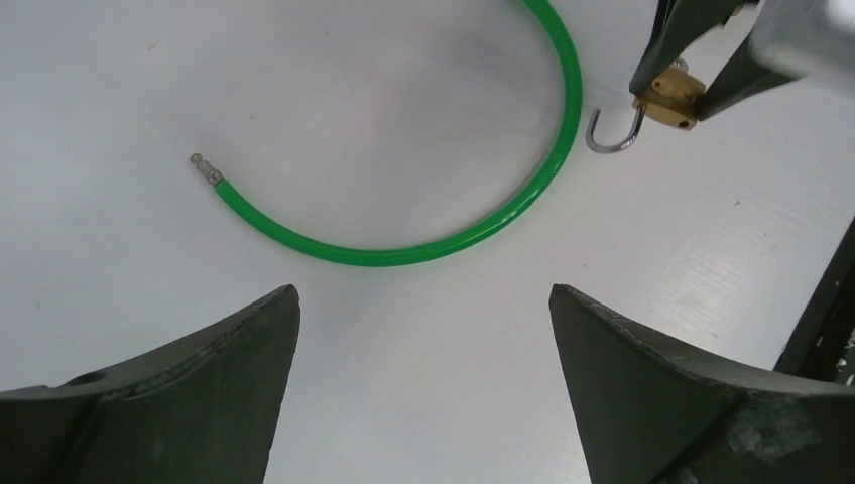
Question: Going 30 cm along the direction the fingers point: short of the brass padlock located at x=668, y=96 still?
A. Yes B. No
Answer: B

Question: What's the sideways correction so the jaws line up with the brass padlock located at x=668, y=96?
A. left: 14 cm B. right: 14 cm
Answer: B

